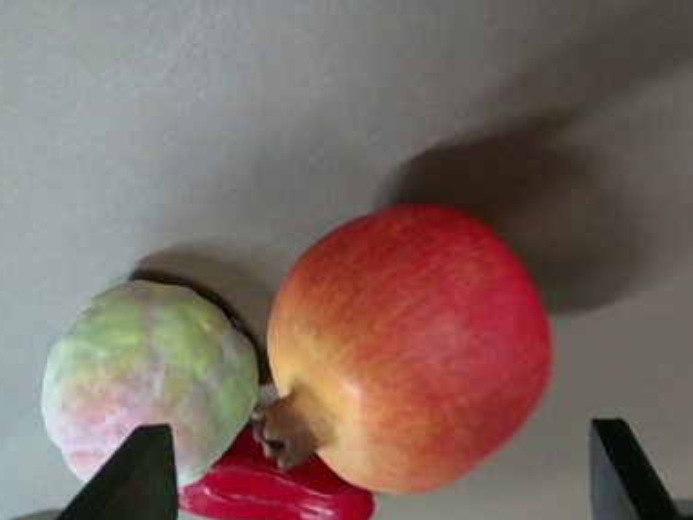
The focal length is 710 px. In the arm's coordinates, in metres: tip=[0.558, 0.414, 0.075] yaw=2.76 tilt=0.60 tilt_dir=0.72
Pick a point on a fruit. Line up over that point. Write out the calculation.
Fruit: at (411, 346)
Going straight down, the gripper lands at: (392, 412)
Gap right in the image ≈ 0.002 m
Gap up in the image ≈ 0.012 m
Image right, in the arm's axes = (cos(yaw), sin(yaw)) = (cos(2.76), sin(2.76)) = (-0.928, 0.372)
Image up, in the arm's axes = (-sin(yaw), cos(yaw)) = (-0.372, -0.928)
Move = gap right × image right + gap up × image up = 0.002 × (-0.928, 0.372) + 0.012 × (-0.372, -0.928) = (-0.006, -0.010) m
New position = tip + move = (0.558, 0.414) + (-0.006, -0.010) = (0.552, 0.404) m
Length of the move = √((-0.006)² + (-0.010)²) = 0.012 m
Lined up before the move (within 0.02 m)? 0.012 < 0.02, so yes
